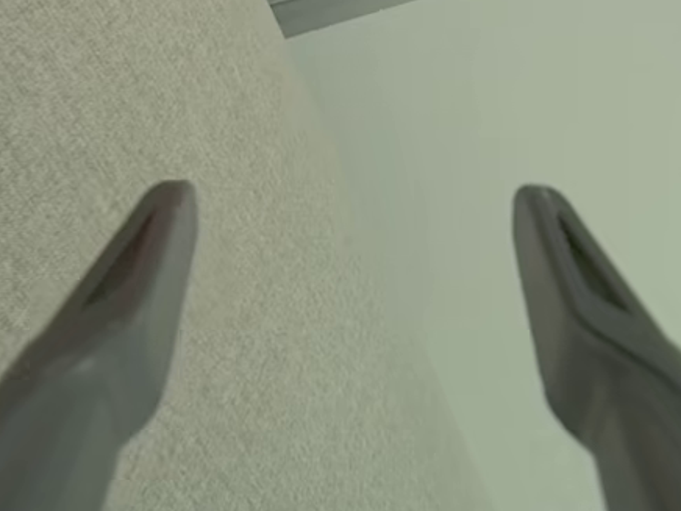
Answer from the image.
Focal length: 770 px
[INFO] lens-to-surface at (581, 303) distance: 0.087 metres.
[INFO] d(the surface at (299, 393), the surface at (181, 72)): 0.145 metres.
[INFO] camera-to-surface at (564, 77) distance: 0.783 metres.
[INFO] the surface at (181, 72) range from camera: 0.297 metres.
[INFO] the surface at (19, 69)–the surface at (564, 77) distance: 0.671 metres.
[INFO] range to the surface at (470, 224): 0.928 metres.
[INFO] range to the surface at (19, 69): 0.211 metres.
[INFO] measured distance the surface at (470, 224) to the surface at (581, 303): 0.853 metres.
